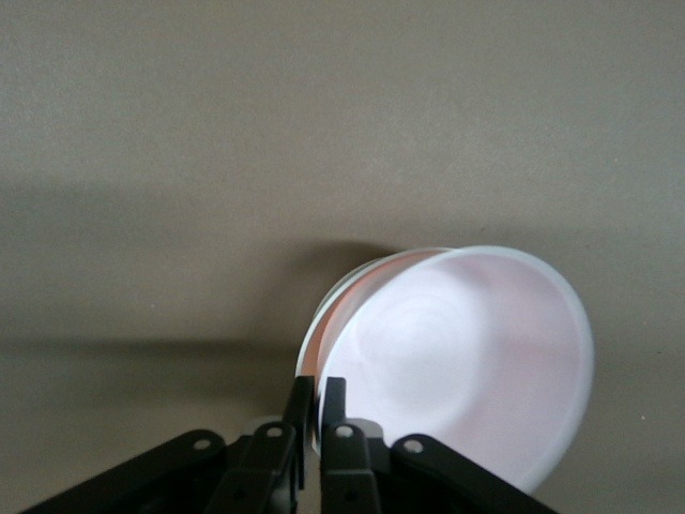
At what distance from the camera does the spot at pixel (224, 187) appear?

19.3 cm

How far does the camera sit from the spot at pixel (530, 420)?

19.3 cm

Along the viewing direction, how far away is the spot at pixel (293, 38)?

18.8 cm

